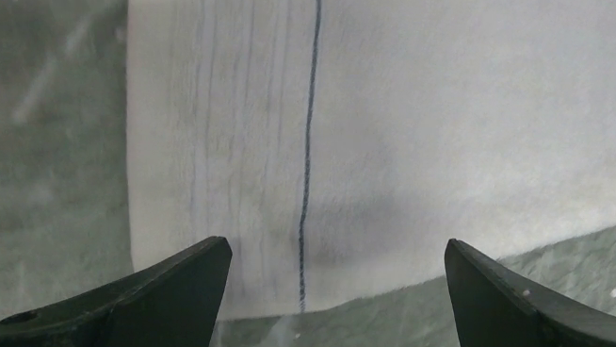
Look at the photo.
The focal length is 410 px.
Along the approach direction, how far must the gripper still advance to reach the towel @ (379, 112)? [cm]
Estimated 7.3 cm.
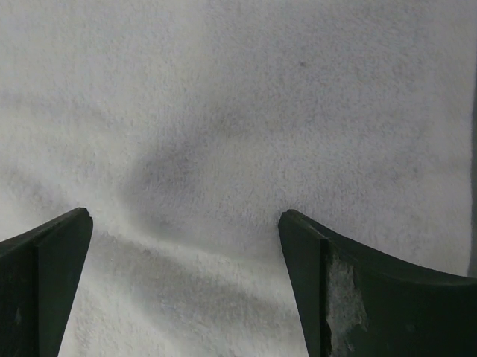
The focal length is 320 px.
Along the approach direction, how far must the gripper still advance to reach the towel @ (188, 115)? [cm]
Estimated 4.6 cm.
